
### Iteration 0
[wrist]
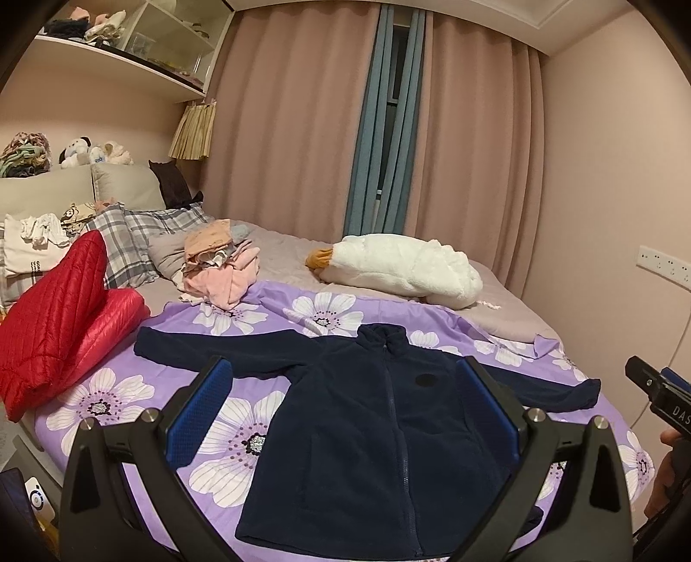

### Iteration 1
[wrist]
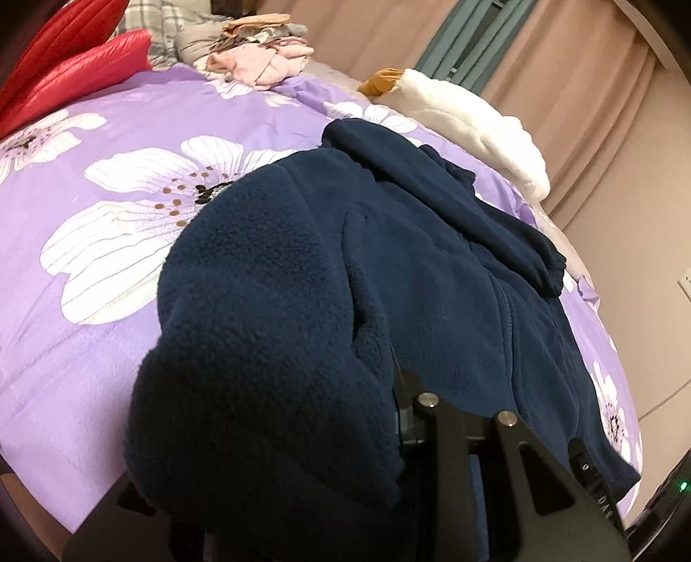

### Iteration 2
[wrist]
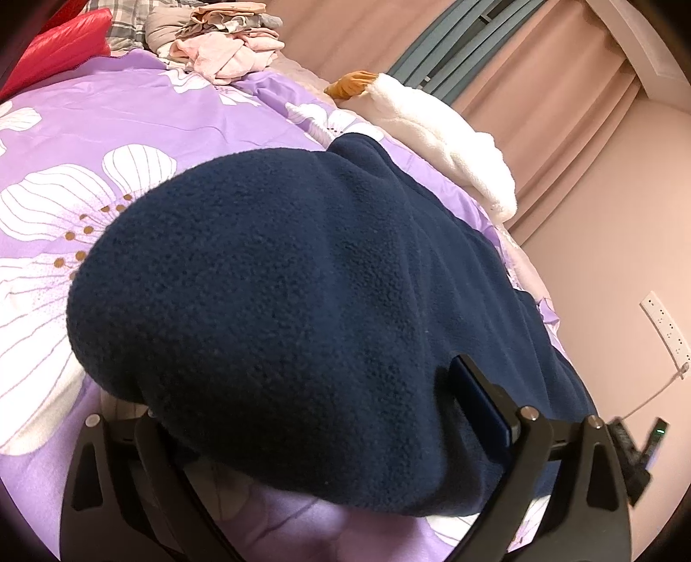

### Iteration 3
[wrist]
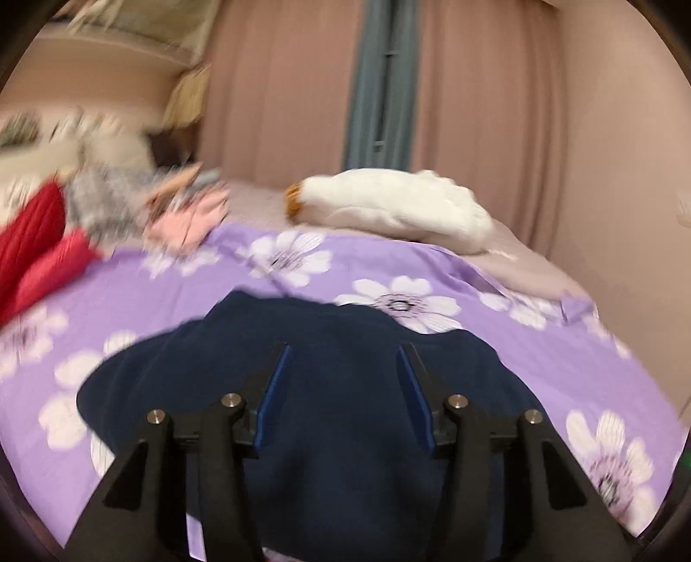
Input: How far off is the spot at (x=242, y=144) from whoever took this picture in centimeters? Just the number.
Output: 127
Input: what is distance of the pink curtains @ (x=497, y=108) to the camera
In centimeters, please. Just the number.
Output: 99
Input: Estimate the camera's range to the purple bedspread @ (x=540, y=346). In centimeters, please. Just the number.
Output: 32
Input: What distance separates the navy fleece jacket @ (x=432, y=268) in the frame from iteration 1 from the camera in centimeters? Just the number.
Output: 17
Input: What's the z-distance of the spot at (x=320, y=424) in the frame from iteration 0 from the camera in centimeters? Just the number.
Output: 36
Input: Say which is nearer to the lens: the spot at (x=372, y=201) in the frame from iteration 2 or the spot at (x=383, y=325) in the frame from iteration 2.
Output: spot at (x=383, y=325) in the frame from iteration 2
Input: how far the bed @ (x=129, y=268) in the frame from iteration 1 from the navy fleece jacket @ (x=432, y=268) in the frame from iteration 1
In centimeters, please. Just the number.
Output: 17
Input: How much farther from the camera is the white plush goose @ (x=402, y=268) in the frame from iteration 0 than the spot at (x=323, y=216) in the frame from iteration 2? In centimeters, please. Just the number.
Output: 70
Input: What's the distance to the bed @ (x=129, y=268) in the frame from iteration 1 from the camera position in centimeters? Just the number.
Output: 9
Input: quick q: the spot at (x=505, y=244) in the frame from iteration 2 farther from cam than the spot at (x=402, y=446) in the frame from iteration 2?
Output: yes
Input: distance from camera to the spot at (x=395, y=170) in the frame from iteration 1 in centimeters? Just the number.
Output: 25
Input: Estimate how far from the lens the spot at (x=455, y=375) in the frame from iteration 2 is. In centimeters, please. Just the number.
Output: 10
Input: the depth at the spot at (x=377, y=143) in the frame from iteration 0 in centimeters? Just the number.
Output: 131
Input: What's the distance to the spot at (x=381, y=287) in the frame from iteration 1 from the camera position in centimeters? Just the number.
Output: 14
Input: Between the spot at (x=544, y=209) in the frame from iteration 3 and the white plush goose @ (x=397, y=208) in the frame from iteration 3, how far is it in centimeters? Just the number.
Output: 113
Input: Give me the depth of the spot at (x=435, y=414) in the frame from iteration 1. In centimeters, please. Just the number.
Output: 7
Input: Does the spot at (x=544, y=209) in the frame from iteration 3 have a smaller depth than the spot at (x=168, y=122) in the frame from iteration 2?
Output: no
